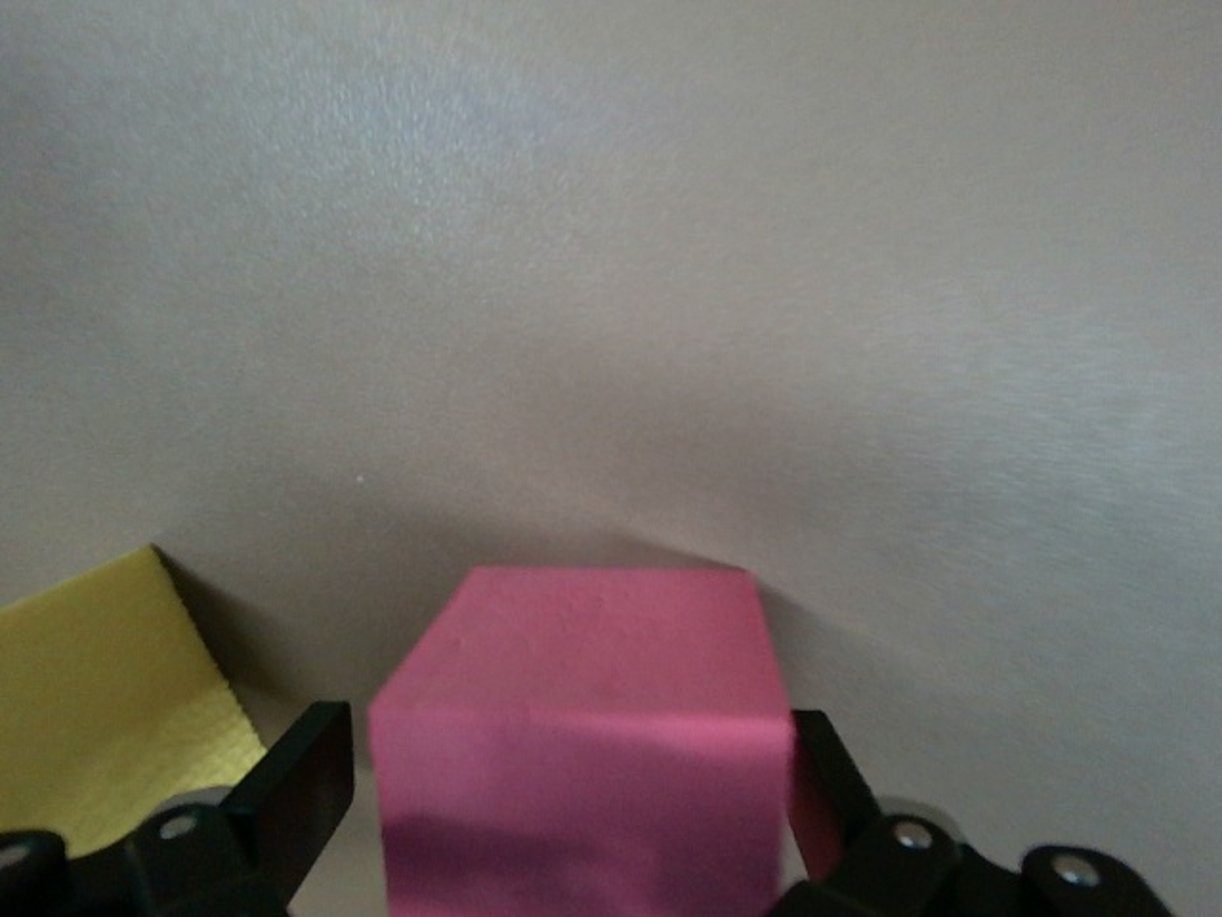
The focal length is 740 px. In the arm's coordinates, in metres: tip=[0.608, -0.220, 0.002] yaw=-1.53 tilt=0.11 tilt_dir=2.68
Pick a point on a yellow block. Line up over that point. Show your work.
Yellow block: pixel (121, 715)
Spot straight below the gripper: (573, 732)
Error right in the image ≈ -0.086 m
Error up in the image ≈ 0.019 m
Image right, in the arm's axes = (cos(yaw), sin(yaw)) = (cos(-1.53), sin(-1.53)) = (0.041, -0.999)
Image up, in the arm's axes = (-sin(yaw), cos(yaw)) = (0.999, 0.041)
Move = error right × image right + error up × image up = -0.086 × (0.041, -0.999) + 0.019 × (0.999, 0.041) = (0.015, 0.087) m
Goal = tip + move = (0.608, -0.220) + (0.015, 0.087) = (0.623, -0.133) m
Distance to move = √(0.015² + 0.087²) = 0.088 m
Lined up to begin with (within 0.02 m)? 0.088 ≥ 0.02, so no
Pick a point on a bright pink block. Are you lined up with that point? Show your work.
Bright pink block: pixel (583, 734)
Spot straight below the gripper: (573, 732)
Error right in the image ≈ 0.009 m
Error up in the image ≈ 0.036 m
Image right, in the arm's axes = (cos(yaw), sin(yaw)) = (cos(-1.53), sin(-1.53)) = (0.041, -0.999)
Image up, in the arm's axes = (-sin(yaw), cos(yaw)) = (0.999, 0.041)
Move = error right × image right + error up × image up = 0.009 × (0.041, -0.999) + 0.036 × (0.999, 0.041) = (0.036, -0.008) m
Goal = tip + move = (0.608, -0.220) + (0.036, -0.008) = (0.644, -0.228) m
Distance to move = √(0.036² + (-0.008)²) = 0.037 m
Lined up (within 0.02 m)? 0.037 ≥ 0.02, so no
